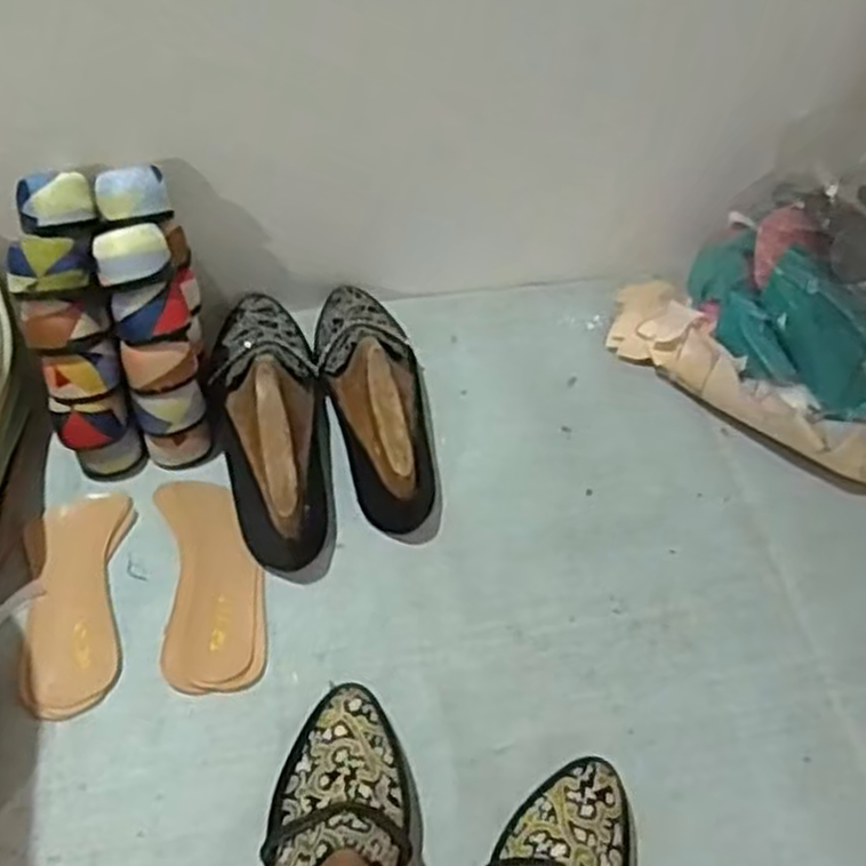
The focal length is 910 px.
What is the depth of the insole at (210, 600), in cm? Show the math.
Opposite edges: (205, 482), (215, 693)
Real size across the line of sight ≈ 15.2 cm
Size in the image = √((215 − 205)² + (693 − 482)²) = 211 px
Distance from the camera = focal length × real size / size in the image = 910 × 15.2 / 211 = 65.6 cm
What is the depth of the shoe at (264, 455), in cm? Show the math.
Opposite edges: (243, 297), (312, 581)
Real size across the line of sight ≈ 22.6 cm
Size in the image = √((312 − 243)² + (581 − 297)²) = 292 px
Distance from the camera = focal length × real size / size in the image = 910 × 22.6 / 292 = 70.4 cm
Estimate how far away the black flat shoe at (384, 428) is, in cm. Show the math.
Opposite edges: (343, 284), (421, 541)
Real size across the line of sight ≈ 21.5 cm
Size in the image = √((421 − 343)² + (541 − 284)²) = 269 px
Distance from the camera = focal length × real size / size in the image = 910 × 21.5 / 269 = 72.7 cm
